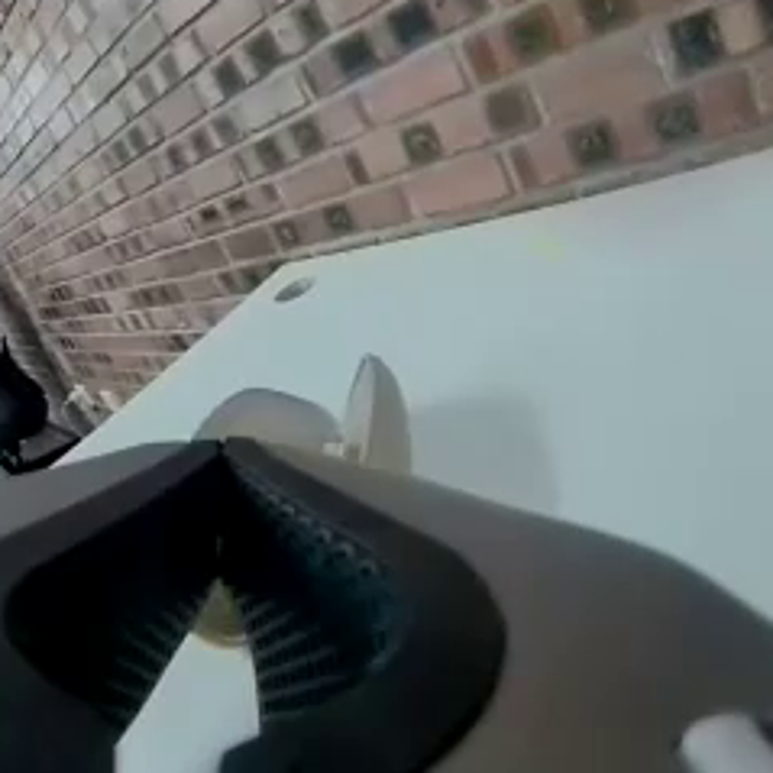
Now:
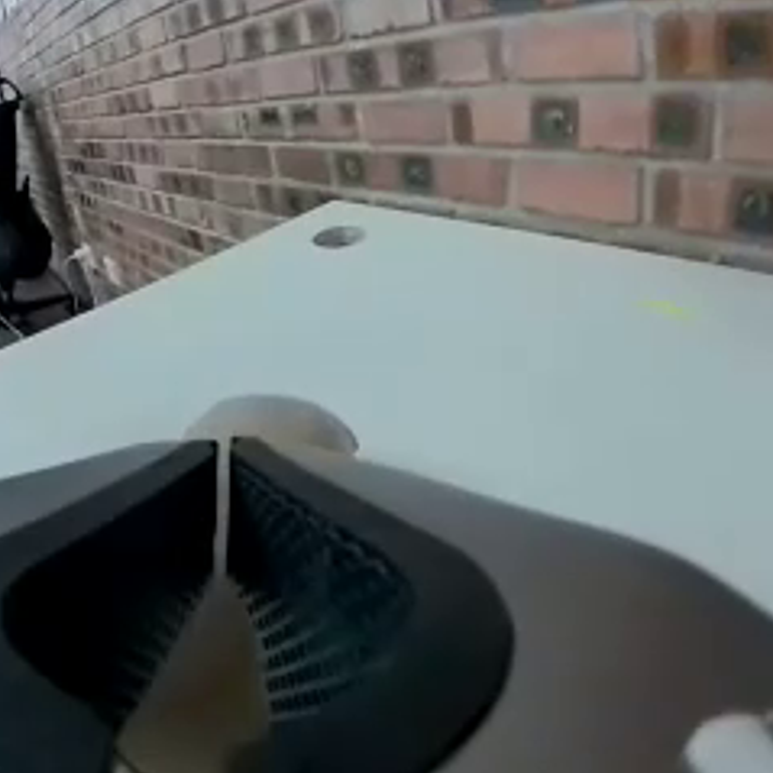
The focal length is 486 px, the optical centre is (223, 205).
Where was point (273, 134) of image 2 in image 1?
[217, 228]
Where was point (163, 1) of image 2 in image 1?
[90, 146]
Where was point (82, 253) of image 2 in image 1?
[77, 395]
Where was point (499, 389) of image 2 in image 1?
[436, 346]
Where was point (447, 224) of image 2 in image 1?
[376, 249]
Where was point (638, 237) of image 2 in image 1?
[517, 203]
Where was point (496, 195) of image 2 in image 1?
[403, 214]
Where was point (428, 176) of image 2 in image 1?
[348, 218]
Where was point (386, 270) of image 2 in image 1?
[338, 303]
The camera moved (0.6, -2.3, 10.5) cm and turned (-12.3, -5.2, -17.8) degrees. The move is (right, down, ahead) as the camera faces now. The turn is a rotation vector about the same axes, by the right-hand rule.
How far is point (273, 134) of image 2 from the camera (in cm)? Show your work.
Match in image 1: (217, 228)
Lens distortion: small
Corrected for the turn = (217, 228) rotated by (12.3, 5.2, 17.8) degrees = (270, 128)
Shift in y = 128 - 134 = -6 px, too small to triangulate
Depth by eye ≈ 70.6 cm
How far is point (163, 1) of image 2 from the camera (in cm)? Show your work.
Match in image 1: (90, 146)
Lens distortion: too large to triangulate
Depth by eye ≈ 84.1 cm
